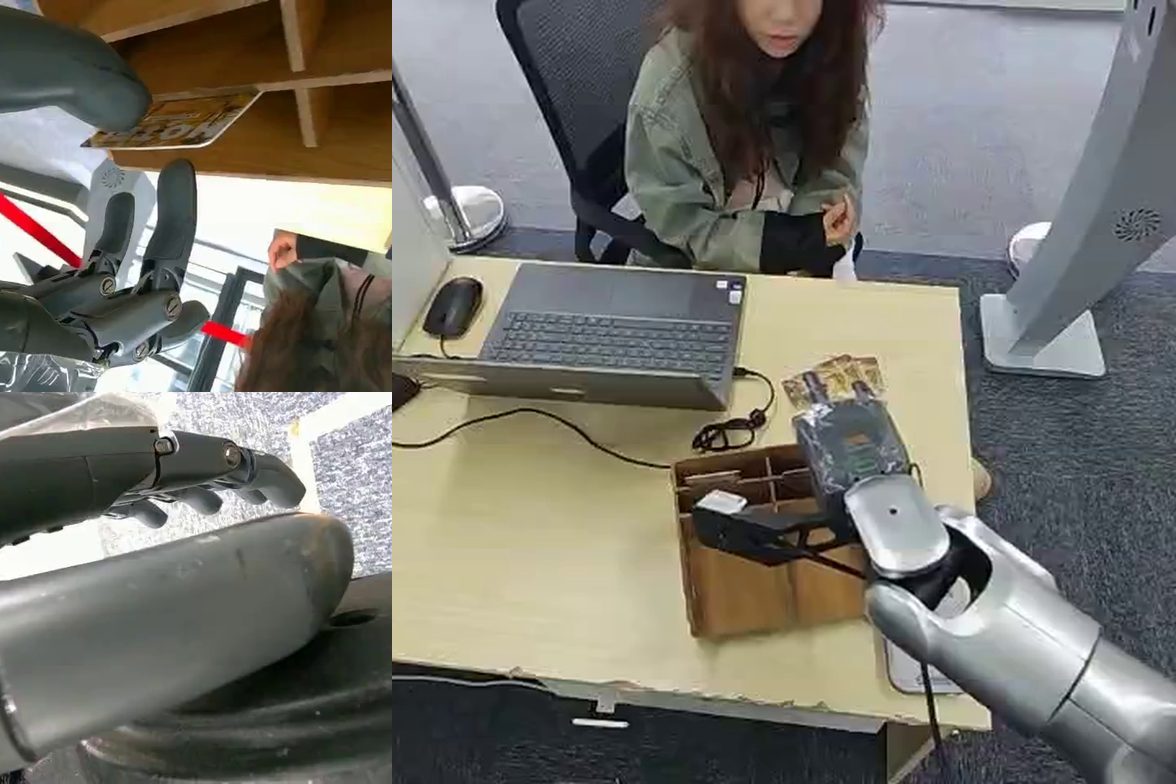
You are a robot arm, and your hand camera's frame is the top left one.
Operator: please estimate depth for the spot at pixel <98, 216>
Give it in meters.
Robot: Around 1.180 m.
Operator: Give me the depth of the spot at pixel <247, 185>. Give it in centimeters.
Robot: The depth is 45.6 cm.
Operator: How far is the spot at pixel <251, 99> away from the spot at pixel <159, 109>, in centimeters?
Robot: It comes to 3.4 cm.
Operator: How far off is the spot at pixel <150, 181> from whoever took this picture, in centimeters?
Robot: About 121.3 cm.
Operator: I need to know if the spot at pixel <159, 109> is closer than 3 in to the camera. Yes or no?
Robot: No.
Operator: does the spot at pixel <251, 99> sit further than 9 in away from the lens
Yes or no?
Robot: No.
